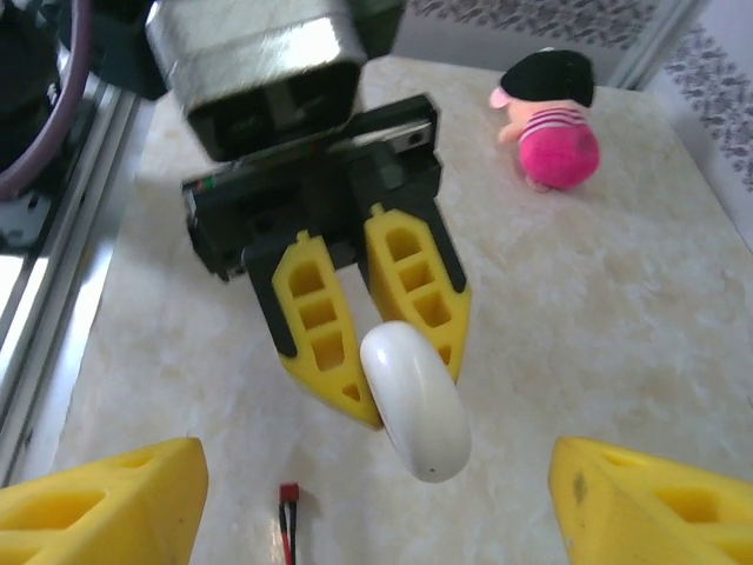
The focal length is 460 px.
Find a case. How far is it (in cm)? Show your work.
Position in the image: (418, 401)
Edges: (387, 321), (448, 480)
Apparent size = √((448 − 387)² + (480 − 321)²) = 170 px
Actual size ≈ 4.9 cm
Distance from the camera = focal length × actual size / apparent size = 460 × 4.9 / 170 = 13.3 cm
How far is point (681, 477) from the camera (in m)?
0.072
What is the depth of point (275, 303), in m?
0.143
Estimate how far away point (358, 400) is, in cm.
14.3
